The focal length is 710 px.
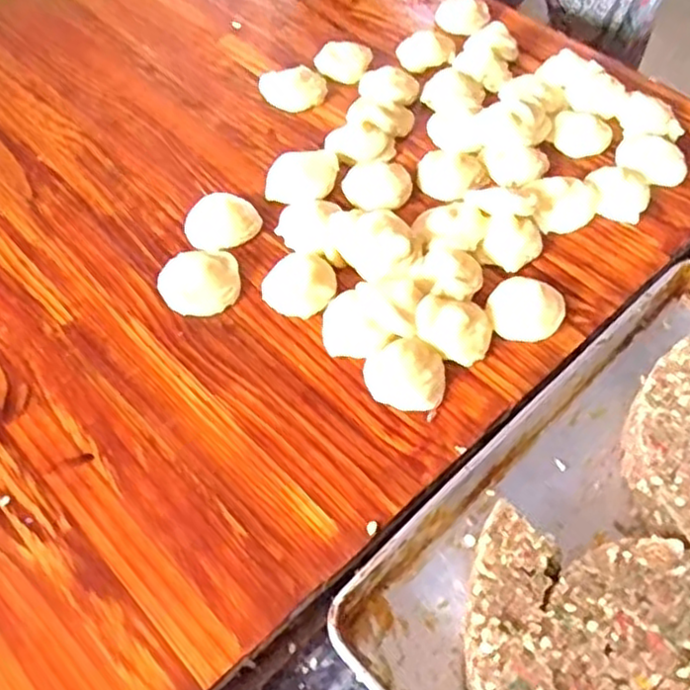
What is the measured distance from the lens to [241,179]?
0.973 meters

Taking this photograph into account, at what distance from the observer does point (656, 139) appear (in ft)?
3.033

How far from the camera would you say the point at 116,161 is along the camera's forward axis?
0.927 metres

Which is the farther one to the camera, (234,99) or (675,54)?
(675,54)

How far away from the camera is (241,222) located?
846 millimetres

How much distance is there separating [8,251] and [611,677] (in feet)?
2.464

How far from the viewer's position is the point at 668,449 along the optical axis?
66.2 cm

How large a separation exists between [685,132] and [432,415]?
586 mm

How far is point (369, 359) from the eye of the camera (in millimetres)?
732

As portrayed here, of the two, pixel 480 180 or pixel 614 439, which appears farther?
pixel 480 180

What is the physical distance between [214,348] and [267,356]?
5.7cm

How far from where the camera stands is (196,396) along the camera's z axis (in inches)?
27.85

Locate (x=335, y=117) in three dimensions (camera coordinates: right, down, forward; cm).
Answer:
(-1.3, -32.3, 101.1)

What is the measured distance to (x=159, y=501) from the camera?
2.135ft

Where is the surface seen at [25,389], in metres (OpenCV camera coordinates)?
(-0.321, 0.045, 0.714)

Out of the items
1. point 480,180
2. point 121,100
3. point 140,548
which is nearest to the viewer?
point 140,548

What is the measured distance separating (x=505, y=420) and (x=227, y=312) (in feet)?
1.040

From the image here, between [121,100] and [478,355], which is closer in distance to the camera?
[478,355]

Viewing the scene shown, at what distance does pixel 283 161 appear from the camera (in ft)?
2.932

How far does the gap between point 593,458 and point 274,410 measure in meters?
0.327

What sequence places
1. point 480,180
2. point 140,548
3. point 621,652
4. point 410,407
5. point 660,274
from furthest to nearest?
point 480,180
point 660,274
point 410,407
point 140,548
point 621,652

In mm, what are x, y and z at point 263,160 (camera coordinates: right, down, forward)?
(-112, -253, 978)

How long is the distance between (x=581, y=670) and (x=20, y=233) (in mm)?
748
